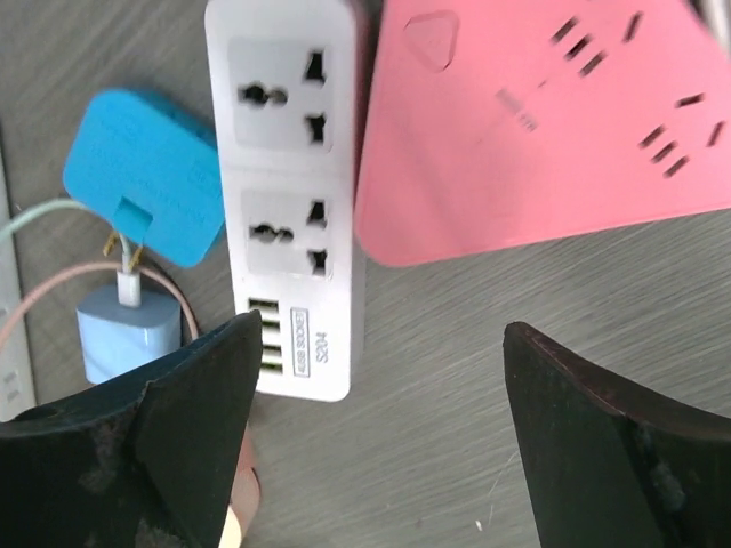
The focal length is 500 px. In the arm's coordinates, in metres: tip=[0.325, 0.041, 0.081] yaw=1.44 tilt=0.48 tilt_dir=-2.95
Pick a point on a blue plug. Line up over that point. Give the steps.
Blue plug: pixel (141, 174)
Where the gripper would land: (411, 247)
Error right in the image ≈ -0.105 m
Error up in the image ≈ 0.033 m
Image right, in the arm's axes = (cos(yaw), sin(yaw)) = (cos(1.44), sin(1.44)) = (0.130, 0.991)
Image up, in the arm's axes = (-sin(yaw), cos(yaw)) = (-0.991, 0.130)
Move = error right × image right + error up × image up = -0.105 × (0.130, 0.991) + 0.033 × (-0.991, 0.130) = (-0.046, -0.100) m
Goal = tip + move = (0.325, 0.041) + (-0.046, -0.100) = (0.279, -0.059) m
Distance to move = √((-0.046)² + (-0.100)²) = 0.110 m
Already lined up (within 0.02 m)? 0.110 ≥ 0.02, so no
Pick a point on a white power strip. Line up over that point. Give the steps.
White power strip: pixel (289, 46)
Where the gripper would land: (411, 247)
Error right in the image ≈ -0.034 m
Error up in the image ≈ 0.078 m
Image right, in the arm's axes = (cos(yaw), sin(yaw)) = (cos(1.44), sin(1.44)) = (0.130, 0.991)
Image up, in the arm's axes = (-sin(yaw), cos(yaw)) = (-0.991, 0.130)
Move = error right × image right + error up × image up = -0.034 × (0.130, 0.991) + 0.078 × (-0.991, 0.130) = (-0.082, -0.024) m
Goal = tip + move = (0.325, 0.041) + (-0.082, -0.024) = (0.243, 0.017) m
Distance to move = √((-0.082)² + (-0.024)²) = 0.085 m
Already lined up (within 0.02 m)? 0.085 ≥ 0.02, so no
